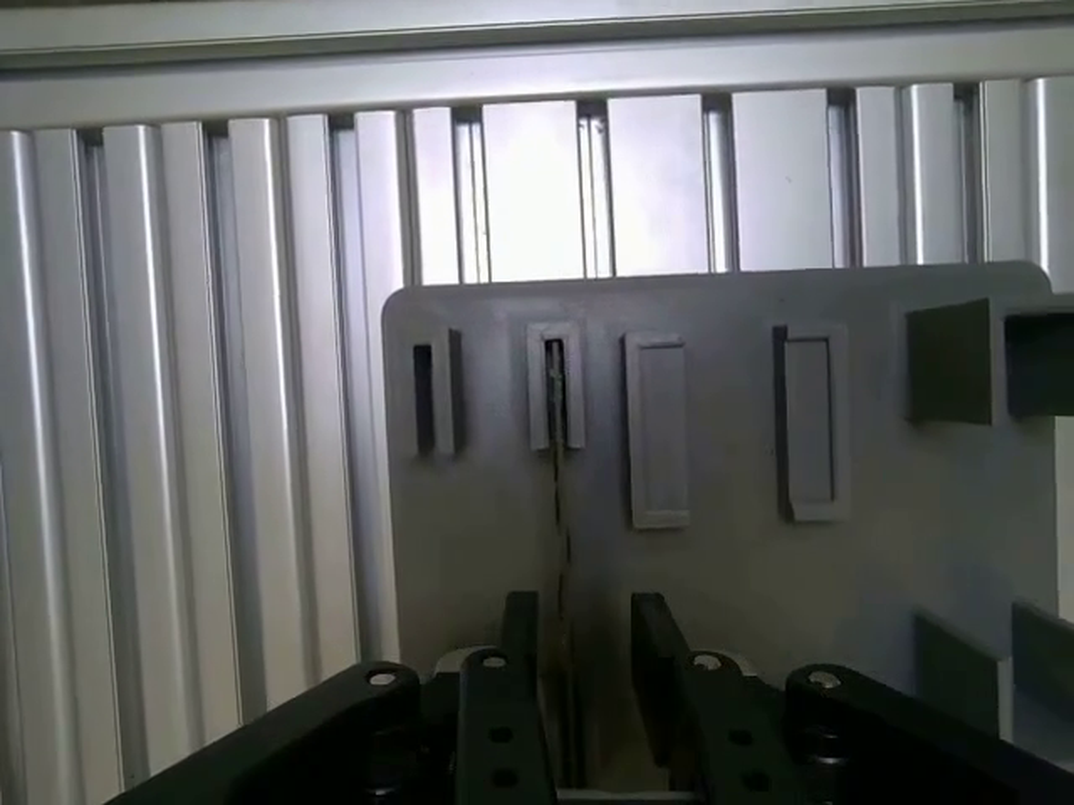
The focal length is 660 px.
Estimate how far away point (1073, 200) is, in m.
0.209
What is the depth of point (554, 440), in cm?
18.2
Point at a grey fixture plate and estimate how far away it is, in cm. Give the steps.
Position in the image: (937, 527)
Endpoints: (392, 526), (1054, 496)
Size in the image = sqrt((1054 - 392)^2 + (526 - 496)^2) = 663 px
Physical size ≈ 20.7 cm
Depth = focal length * physical size / size in the image = 660 * 20.7 / 663 = 20.6 cm
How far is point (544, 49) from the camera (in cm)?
21.5
